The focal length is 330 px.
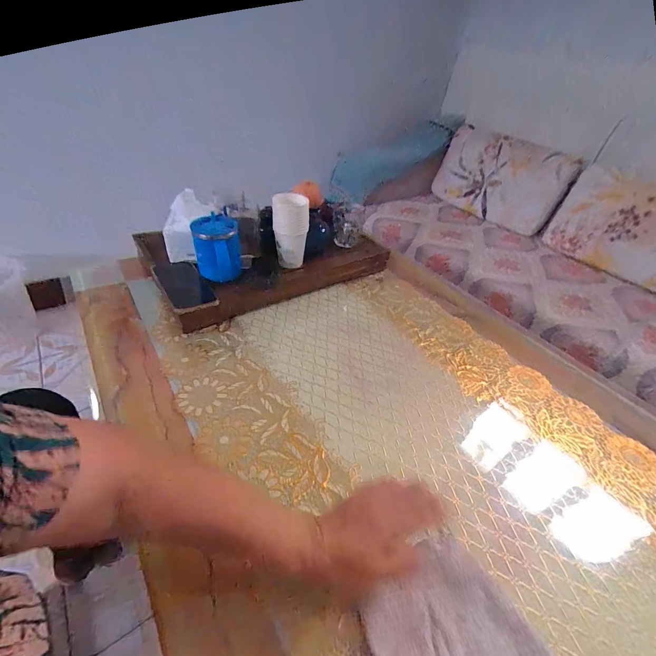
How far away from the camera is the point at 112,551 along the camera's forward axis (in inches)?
27.41

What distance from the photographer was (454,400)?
0.56 m

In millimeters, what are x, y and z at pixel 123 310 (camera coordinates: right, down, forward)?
(-410, -34, 653)

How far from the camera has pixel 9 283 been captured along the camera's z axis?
110.7 centimetres

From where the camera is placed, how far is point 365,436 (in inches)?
19.16

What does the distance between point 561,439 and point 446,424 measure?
0.607 ft

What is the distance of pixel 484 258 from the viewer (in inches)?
46.53

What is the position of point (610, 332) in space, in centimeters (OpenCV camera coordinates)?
(80.5, 1.3, 93.0)

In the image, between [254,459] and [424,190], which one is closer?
[254,459]

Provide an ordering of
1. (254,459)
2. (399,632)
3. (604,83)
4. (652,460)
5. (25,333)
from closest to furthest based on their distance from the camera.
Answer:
(399,632)
(254,459)
(652,460)
(25,333)
(604,83)

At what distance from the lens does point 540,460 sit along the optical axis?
1.583ft

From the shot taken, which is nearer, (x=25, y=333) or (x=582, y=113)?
(x=25, y=333)

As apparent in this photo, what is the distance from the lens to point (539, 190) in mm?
1333

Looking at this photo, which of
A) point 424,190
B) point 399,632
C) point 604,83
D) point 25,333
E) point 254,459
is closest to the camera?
point 399,632

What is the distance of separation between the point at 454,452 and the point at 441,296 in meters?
0.40

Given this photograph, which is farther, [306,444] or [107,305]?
[107,305]

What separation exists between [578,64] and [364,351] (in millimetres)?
1582

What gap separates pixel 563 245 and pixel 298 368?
1.22 metres

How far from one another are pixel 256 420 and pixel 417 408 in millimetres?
260

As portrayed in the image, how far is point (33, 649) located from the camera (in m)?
0.21

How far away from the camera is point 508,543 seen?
1.292ft

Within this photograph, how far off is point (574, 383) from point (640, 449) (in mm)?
145

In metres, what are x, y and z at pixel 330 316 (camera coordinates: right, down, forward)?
(0.006, -0.025, 0.695)
